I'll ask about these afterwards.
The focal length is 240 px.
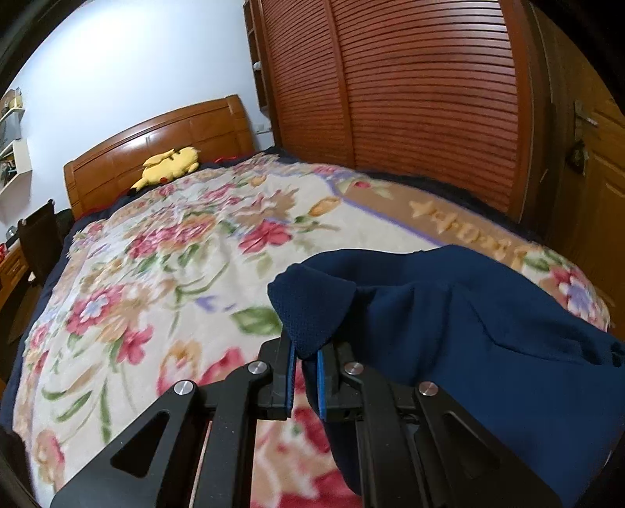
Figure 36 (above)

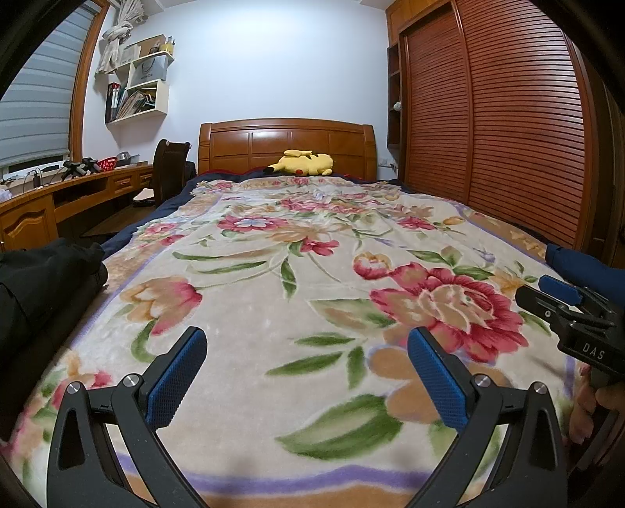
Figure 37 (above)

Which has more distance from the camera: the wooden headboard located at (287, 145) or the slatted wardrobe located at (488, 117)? the wooden headboard
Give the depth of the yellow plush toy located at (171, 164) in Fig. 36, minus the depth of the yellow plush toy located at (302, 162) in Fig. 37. -37.8cm
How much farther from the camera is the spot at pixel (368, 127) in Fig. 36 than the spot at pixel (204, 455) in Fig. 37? 63.8cm
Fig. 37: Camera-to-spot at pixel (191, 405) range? approx. 16.5cm
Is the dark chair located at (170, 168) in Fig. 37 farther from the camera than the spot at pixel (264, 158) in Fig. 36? nope
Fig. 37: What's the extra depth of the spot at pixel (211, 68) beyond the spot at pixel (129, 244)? approx. 86.9cm
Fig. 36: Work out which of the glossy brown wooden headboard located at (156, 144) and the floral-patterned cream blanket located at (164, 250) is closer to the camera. the floral-patterned cream blanket
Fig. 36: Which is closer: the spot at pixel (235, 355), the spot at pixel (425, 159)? the spot at pixel (235, 355)
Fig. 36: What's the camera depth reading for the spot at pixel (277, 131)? approx. 135.8cm
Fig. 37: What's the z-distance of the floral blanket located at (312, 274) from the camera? approx. 40.6cm
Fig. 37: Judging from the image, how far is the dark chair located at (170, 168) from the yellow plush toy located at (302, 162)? approx. 88.4cm
